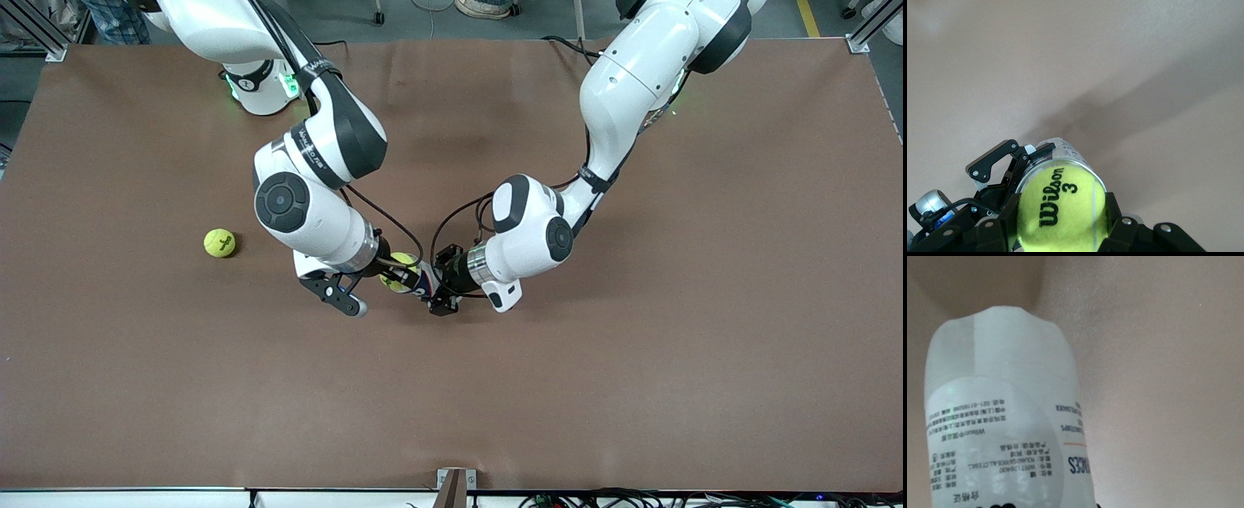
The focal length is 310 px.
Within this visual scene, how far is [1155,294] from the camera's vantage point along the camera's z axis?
20.0cm

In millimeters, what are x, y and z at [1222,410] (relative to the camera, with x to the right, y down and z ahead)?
(134, 26, 296)

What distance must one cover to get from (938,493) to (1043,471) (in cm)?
3.8

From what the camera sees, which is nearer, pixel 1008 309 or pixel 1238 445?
pixel 1008 309

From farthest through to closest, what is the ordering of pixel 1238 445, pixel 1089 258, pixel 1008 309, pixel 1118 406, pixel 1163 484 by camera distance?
pixel 1163 484, pixel 1238 445, pixel 1118 406, pixel 1089 258, pixel 1008 309

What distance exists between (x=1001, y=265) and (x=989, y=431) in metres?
0.105

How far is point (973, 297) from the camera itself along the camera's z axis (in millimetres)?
183

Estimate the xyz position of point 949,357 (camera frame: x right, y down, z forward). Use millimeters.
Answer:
(-50, -10, 120)

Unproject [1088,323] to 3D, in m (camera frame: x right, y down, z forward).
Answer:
(0.008, -0.038, 0.208)

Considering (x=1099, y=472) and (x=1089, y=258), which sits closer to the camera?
(x=1089, y=258)

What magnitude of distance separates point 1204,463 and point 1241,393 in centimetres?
11.9

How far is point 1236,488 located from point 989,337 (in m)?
0.431

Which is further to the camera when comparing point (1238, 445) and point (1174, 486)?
point (1174, 486)

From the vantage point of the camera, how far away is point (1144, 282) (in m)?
0.193

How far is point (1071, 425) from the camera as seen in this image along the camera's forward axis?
0.404ft

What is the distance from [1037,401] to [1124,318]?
0.114m

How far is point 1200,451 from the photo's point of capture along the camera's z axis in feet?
1.133

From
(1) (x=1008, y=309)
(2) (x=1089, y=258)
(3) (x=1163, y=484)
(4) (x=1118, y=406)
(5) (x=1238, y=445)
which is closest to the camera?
(1) (x=1008, y=309)

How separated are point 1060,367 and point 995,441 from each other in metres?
0.042

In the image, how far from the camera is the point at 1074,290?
19.0cm

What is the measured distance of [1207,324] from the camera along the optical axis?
222 mm

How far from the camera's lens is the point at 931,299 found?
0.180 meters

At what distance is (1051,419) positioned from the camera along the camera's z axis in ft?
0.382
